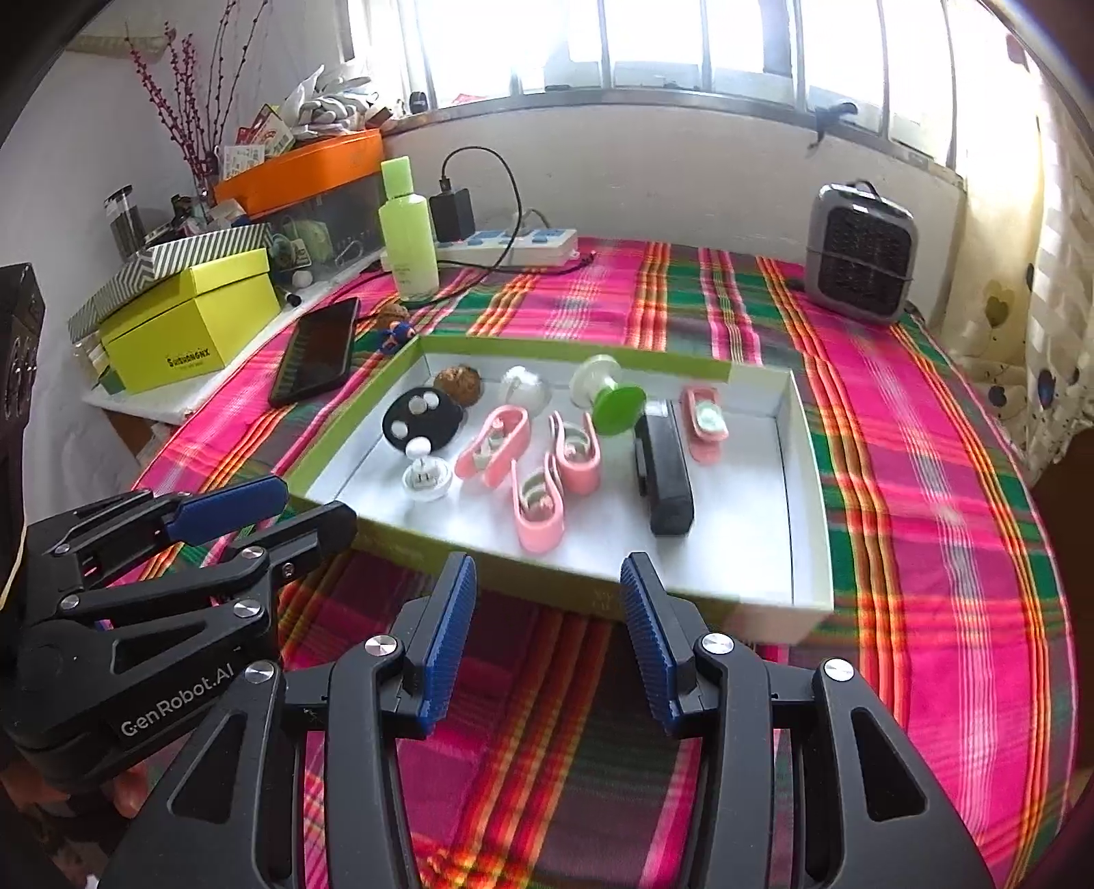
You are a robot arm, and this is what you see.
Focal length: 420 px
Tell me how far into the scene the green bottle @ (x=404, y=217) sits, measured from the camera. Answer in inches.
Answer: 13.6 inches
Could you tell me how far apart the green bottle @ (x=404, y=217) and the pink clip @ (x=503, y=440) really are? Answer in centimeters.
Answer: 28.3 centimeters
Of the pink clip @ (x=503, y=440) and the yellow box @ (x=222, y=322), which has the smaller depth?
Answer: The pink clip
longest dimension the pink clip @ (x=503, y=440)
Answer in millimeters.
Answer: 44 millimeters
